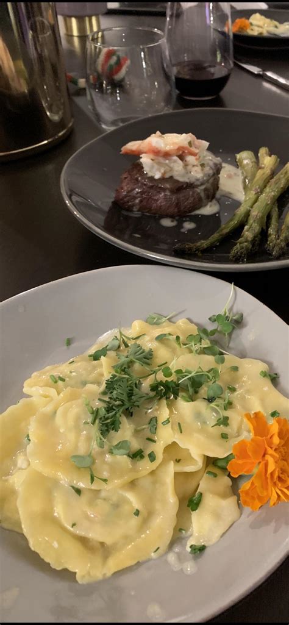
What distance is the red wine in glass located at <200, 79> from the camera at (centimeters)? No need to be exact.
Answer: Looks like 76 cm.
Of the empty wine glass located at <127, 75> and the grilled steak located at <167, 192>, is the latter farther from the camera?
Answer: Nope.
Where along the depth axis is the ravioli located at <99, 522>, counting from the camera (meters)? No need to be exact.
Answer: That's 0.38 m.
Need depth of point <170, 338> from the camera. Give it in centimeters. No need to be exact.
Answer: Looks like 45 cm.
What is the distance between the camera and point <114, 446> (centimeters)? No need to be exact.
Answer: Depth: 39 cm.
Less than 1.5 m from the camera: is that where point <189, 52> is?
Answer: Yep.
